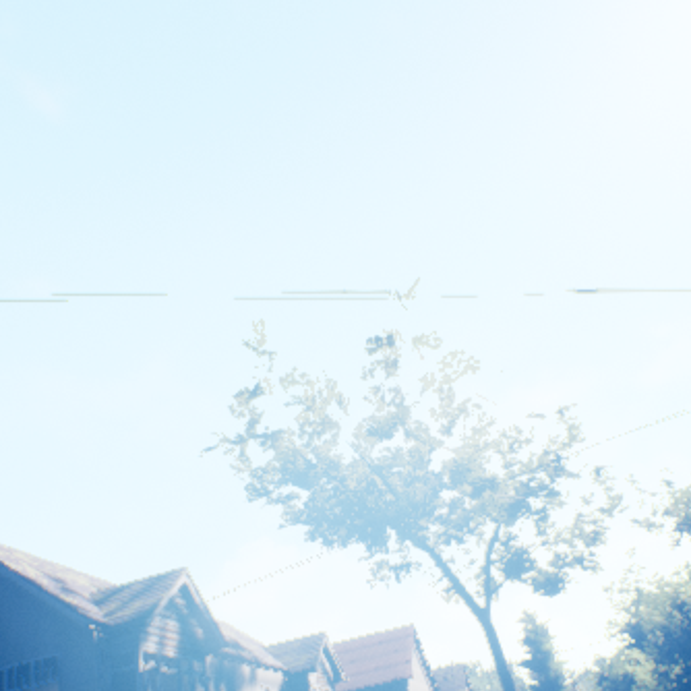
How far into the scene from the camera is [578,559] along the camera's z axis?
1076 inches

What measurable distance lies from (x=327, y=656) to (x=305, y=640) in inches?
74.1

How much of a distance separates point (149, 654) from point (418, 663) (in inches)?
862

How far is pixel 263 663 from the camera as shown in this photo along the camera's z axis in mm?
28063

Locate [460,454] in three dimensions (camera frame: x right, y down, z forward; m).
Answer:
(4.31, 4.25, 24.27)

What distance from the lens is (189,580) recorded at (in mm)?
21924

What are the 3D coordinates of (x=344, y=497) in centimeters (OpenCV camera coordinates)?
(-4, 648, 2666)

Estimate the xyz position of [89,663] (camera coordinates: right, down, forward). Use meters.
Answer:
(-7.53, 9.42, 18.31)

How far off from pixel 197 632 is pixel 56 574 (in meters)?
5.71

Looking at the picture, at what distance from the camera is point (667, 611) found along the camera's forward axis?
725 inches

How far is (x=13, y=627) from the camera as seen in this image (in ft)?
64.6

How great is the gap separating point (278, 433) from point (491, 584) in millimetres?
12626

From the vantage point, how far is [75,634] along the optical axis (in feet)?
62.2

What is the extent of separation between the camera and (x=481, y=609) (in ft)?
87.3

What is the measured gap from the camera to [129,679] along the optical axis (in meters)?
35.8

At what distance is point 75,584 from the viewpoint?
2319 centimetres

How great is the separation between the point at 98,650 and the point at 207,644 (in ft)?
16.6
